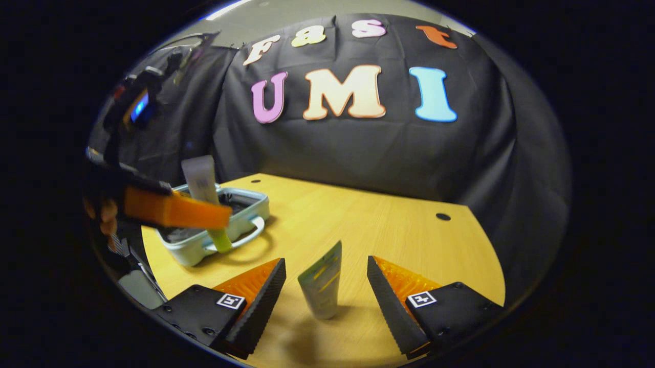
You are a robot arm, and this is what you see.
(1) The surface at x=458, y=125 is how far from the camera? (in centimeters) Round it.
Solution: 45
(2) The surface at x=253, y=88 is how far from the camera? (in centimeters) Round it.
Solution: 76
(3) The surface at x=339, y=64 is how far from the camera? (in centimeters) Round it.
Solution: 57
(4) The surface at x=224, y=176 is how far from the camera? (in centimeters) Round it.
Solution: 108
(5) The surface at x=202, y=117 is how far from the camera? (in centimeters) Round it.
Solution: 82
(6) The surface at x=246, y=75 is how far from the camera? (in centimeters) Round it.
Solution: 76
